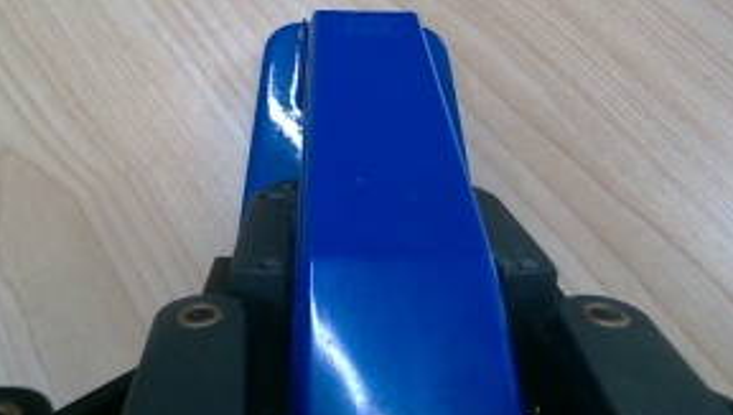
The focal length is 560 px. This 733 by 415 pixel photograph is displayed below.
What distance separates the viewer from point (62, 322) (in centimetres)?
11.9

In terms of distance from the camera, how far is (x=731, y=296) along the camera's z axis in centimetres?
13.8

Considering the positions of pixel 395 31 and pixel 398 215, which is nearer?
pixel 398 215

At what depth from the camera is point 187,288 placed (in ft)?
0.409

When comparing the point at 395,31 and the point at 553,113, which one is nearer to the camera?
the point at 395,31

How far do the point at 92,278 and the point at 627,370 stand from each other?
0.110m

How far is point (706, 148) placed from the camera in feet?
0.507

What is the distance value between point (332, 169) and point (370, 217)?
0.010 metres

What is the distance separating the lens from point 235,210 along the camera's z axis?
134mm

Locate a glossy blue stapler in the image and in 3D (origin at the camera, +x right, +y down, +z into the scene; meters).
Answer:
(377, 227), at (0.001, 0.003, 0.076)

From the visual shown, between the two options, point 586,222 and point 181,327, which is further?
point 586,222

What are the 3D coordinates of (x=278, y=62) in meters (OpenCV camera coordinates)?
(-0.021, -0.034, 0.128)

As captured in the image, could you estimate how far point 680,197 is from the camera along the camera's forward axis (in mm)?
148

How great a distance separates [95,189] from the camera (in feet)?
0.433

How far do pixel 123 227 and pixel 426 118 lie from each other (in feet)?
0.263

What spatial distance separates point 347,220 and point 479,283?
0.063 ft

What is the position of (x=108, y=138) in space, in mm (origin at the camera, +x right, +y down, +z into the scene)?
(-67, -18, 138)

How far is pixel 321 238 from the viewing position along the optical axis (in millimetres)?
74
